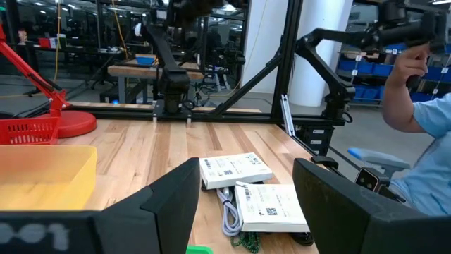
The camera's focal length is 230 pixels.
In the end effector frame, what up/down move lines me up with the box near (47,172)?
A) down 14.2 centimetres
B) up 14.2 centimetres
A)
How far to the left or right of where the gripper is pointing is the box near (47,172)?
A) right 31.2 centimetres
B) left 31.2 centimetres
B)
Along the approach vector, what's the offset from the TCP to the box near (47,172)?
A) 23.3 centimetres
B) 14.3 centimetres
A)
